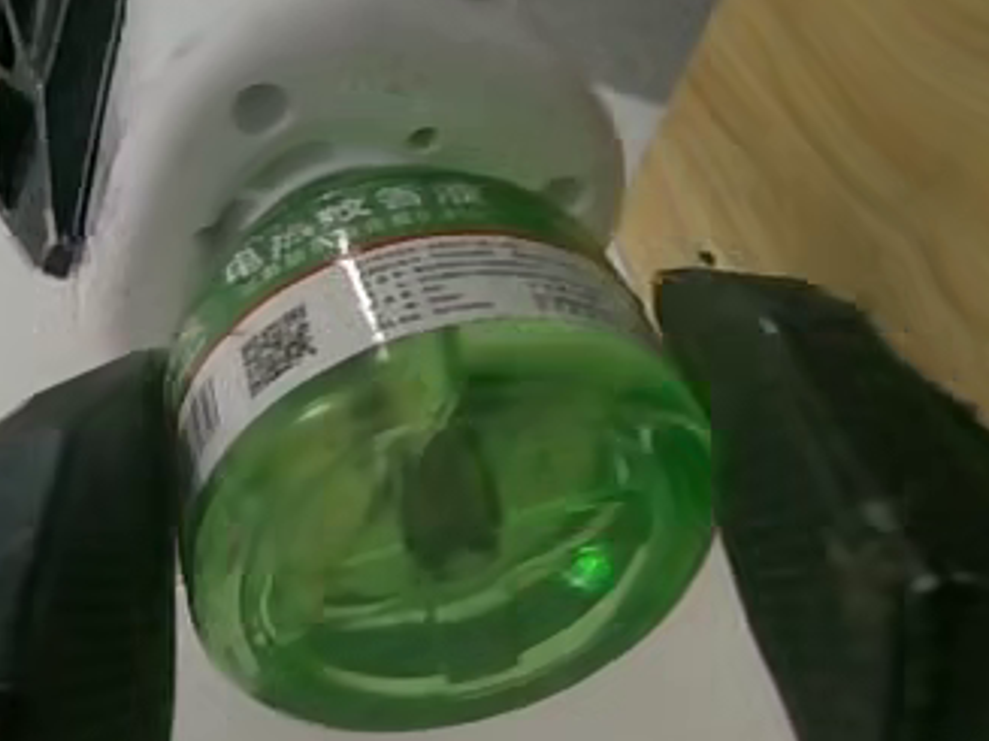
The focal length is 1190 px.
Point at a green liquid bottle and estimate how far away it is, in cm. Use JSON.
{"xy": [509, 382], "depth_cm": 8.4}
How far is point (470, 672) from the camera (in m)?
0.10
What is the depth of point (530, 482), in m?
0.09
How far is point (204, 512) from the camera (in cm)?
8.6
